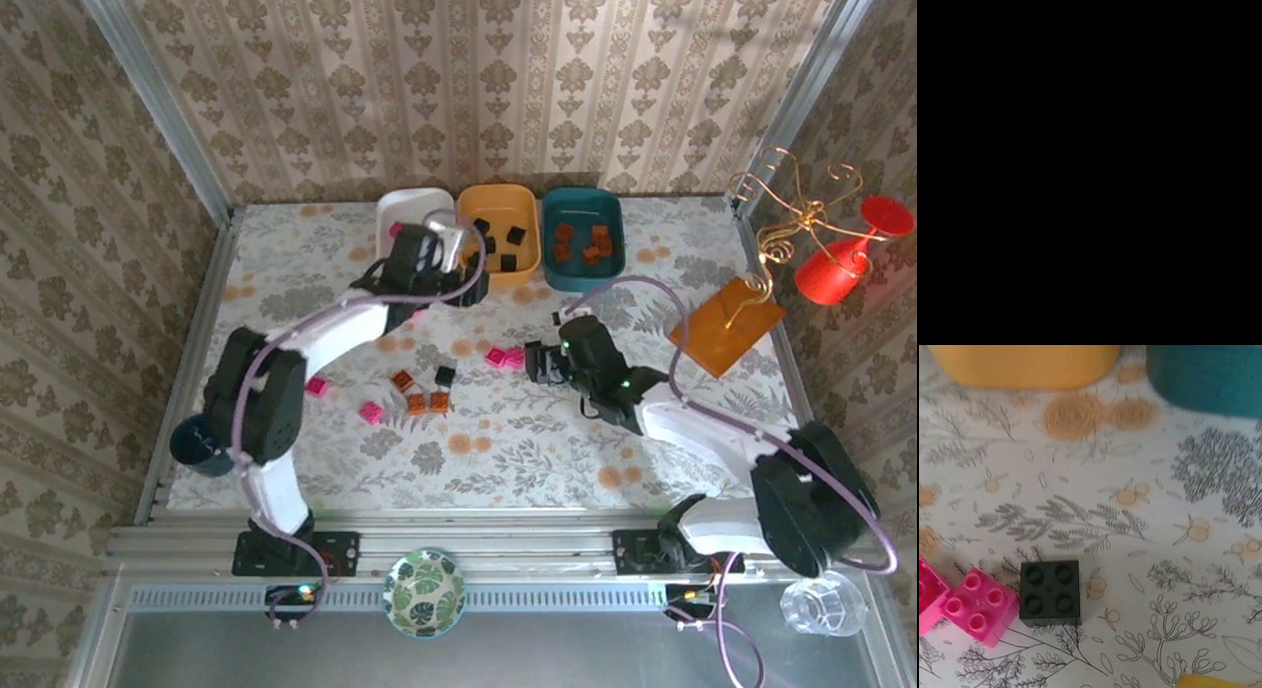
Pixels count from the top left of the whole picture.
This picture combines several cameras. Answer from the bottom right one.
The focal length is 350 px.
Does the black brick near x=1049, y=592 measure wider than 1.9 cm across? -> Yes.
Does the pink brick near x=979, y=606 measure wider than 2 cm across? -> Yes.
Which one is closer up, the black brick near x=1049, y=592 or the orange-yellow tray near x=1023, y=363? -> The black brick.
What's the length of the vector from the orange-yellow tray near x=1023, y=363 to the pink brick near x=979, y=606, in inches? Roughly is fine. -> ~7 in.
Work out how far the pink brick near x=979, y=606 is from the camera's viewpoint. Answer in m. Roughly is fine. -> ~0.19 m.
